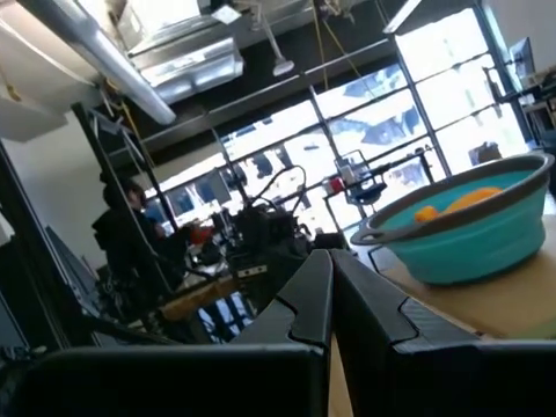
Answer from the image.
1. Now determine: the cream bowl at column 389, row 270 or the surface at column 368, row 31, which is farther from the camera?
I can't spot any cream bowl.
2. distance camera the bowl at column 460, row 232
32 centimeters
